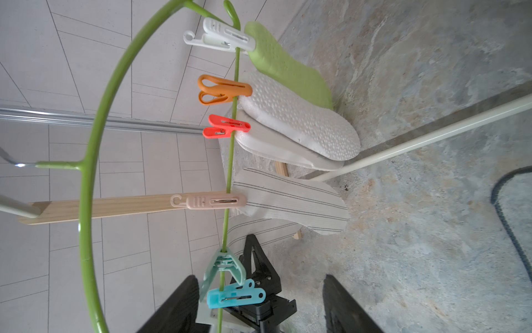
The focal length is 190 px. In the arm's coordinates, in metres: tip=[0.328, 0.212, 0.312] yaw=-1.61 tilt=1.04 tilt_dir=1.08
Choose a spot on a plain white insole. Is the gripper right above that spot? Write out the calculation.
Plain white insole: at (288, 152)
Spot straight below the gripper: (439, 208)
Offset right in the image ≈ -0.107 m
Offset up in the image ≈ 0.069 m
Image right, in the arm's axes = (cos(yaw), sin(yaw)) = (cos(-1.61), sin(-1.61)) = (-0.039, -0.999)
Image up, in the arm's axes = (-sin(yaw), cos(yaw)) = (0.999, -0.039)
Move = offset right × image right + offset up × image up = -0.107 × (-0.039, -0.999) + 0.069 × (0.999, -0.039) = (0.073, 0.104) m
New position = tip + move = (0.328, 0.212) + (0.073, 0.104) = (0.401, 0.316) m
Distance to move = √(0.073² + 0.104²) = 0.127 m
Lined up (within 0.02 m)? 0.127 ≥ 0.02, so no
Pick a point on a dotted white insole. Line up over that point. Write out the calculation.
Dotted white insole: at (302, 121)
Spot straight below the gripper: (439, 208)
Offset right in the image ≈ -0.097 m
Offset up in the image ≈ 0.106 m
Image right, in the arm's axes = (cos(yaw), sin(yaw)) = (cos(-1.61), sin(-1.61)) = (-0.039, -0.999)
Image up, in the arm's axes = (-sin(yaw), cos(yaw)) = (0.999, -0.039)
Move = offset right × image right + offset up × image up = -0.097 × (-0.039, -0.999) + 0.106 × (0.999, -0.039) = (0.110, 0.093) m
New position = tip + move = (0.328, 0.212) + (0.110, 0.093) = (0.438, 0.305) m
Distance to move = √(0.110² + 0.093²) = 0.144 m
Lined up to begin with (within 0.02 m)? 0.144 ≥ 0.02, so no
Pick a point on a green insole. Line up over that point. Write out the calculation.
Green insole: at (288, 69)
Spot straight below the gripper: (439, 208)
Offset right in the image ≈ -0.126 m
Offset up in the image ≈ 0.177 m
Image right, in the arm's axes = (cos(yaw), sin(yaw)) = (cos(-1.61), sin(-1.61)) = (-0.039, -0.999)
Image up, in the arm's axes = (-sin(yaw), cos(yaw)) = (0.999, -0.039)
Move = offset right × image right + offset up × image up = -0.126 × (-0.039, -0.999) + 0.177 × (0.999, -0.039) = (0.182, 0.119) m
New position = tip + move = (0.328, 0.212) + (0.182, 0.119) = (0.510, 0.331) m
Distance to move = √(0.182² + 0.119²) = 0.217 m
Lined up to begin with (within 0.02 m)? 0.217 ≥ 0.02, so no
